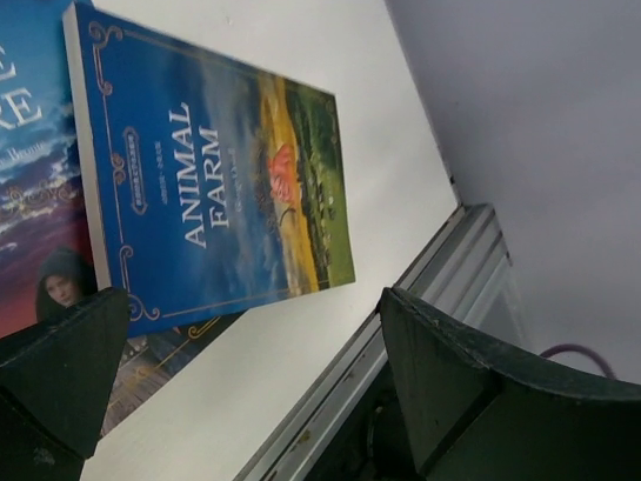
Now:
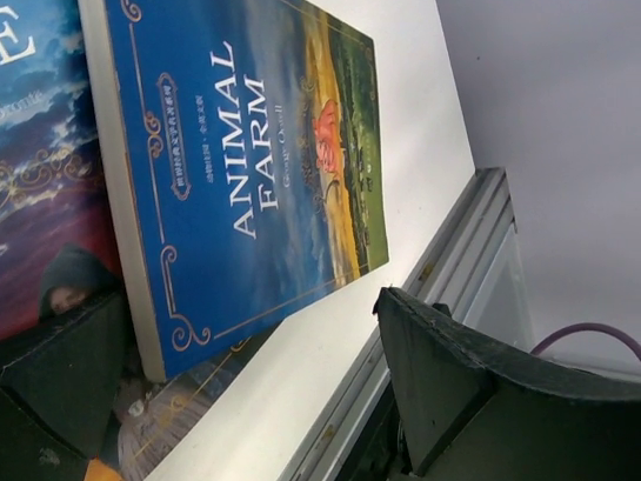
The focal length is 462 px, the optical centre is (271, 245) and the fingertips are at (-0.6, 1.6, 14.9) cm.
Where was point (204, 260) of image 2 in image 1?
[157, 259]
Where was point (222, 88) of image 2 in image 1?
[179, 137]
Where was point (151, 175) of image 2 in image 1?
[114, 196]
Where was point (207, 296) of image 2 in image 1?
[158, 285]
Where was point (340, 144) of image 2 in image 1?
[297, 179]
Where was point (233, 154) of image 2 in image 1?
[186, 184]
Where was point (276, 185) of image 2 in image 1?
[228, 209]
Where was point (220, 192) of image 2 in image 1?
[173, 211]
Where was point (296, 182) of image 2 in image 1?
[249, 208]
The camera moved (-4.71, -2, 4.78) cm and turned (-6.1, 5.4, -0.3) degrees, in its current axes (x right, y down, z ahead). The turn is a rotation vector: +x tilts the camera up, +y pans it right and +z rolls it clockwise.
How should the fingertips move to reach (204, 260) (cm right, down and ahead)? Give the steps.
Same point in image 1: (157, 259)
Lens distortion: small
Corrected for the turn = (157, 259) rotated by (6.1, -5.4, 0.3) degrees = (109, 209)
Shift in x = 109 - 204 = -95 px
Pixels from centre = 109 - 271 = -162 px
Depth = (focal length × move right - pixels from centre × move ahead) / shift = (462 × (-4.71) - (-162) × 4.78) / (-95) = (-2176.02 - (-774.36)) / (-95) = -1401.66 / (-95) = 14.8 cm
Right of the camera = (x - centre x) × depth / focal length = (204 - 271) × 14.8 / 462 = -2.1 cm
Down from the camera = (y - centre y) × depth / focal length = (260 - 245) × 14.8 / 462 = 0.5 cm
Offset = (right, down, depth) - fingertips = (-2.1, 0.5, 14.8) - (-0.6, 1.6, 14.9) = (-1.5, -1.1, -0.1) cm
If I closed now, would that point be between the fingertips? maybe
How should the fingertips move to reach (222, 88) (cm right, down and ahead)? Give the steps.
Same point in image 1: (179, 137)
Lens distortion: small
Corrected for the turn = (179, 137) rotated by (6.1, -5.4, 0.3) degrees = (130, 80)
Shift in x = 130 - 222 = -92 px
Pixels from centre = 130 - 271 = -141 px
Depth = (focal length × move right - pixels from centre × move ahead) / shift = (462 × (-4.71) - (-141) × 4.78) / (-92) = (-2176.02 - (-673.98)) / (-92) = -1502.04 / (-92) = 16.3 cm
Right of the camera = (x - centre x) × depth / focal length = (222 - 271) × 16.3 / 462 = -1.7 cm
Down from the camera = (y - centre y) × depth / focal length = (88 - 245) × 16.3 / 462 = -5.5 cm
Offset = (right, down, depth) - fingertips = (-1.7, -5.5, 16.3) - (-0.6, 1.6, 14.9) = (-1.1, -7.1, 1.4) cm
If I closed now, would that point be between the fingertips? no
